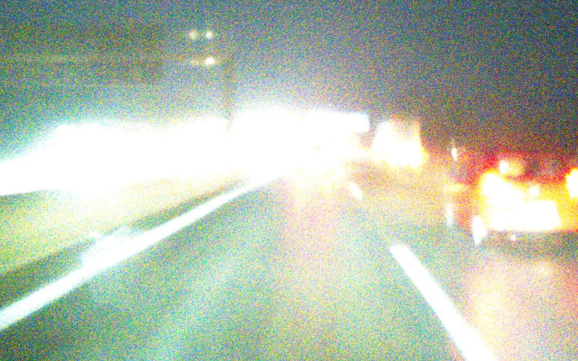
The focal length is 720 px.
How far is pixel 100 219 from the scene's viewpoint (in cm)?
1261

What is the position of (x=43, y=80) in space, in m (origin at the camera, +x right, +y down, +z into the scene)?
(-13.82, -5.43, 41.16)

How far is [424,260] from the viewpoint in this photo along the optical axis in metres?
9.05

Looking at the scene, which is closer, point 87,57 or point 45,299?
point 45,299

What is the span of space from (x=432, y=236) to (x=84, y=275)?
605 centimetres

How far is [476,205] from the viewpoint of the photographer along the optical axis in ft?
36.2

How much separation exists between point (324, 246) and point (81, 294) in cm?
433

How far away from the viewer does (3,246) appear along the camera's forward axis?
8.92 m

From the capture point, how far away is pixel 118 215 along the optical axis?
44.5 ft

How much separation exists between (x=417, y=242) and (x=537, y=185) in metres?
2.54

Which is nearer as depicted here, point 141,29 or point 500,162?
point 500,162

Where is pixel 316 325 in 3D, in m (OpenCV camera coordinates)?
(0.24, 1.21, 6.34)

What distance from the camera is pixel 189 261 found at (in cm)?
967

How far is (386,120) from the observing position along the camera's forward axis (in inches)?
2468

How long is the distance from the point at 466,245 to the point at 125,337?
266 inches

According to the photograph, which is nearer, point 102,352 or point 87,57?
point 102,352

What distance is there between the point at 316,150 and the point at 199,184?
39.3 feet

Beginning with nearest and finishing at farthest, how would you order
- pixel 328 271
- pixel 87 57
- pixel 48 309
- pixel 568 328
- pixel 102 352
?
pixel 102 352, pixel 568 328, pixel 48 309, pixel 328 271, pixel 87 57

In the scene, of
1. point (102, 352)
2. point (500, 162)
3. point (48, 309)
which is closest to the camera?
point (102, 352)

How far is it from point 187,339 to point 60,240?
5.21 meters

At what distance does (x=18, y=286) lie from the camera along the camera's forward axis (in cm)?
913

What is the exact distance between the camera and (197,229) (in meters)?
13.7

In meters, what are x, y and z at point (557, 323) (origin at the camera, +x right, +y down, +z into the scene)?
(2.37, 1.21, 6.28)
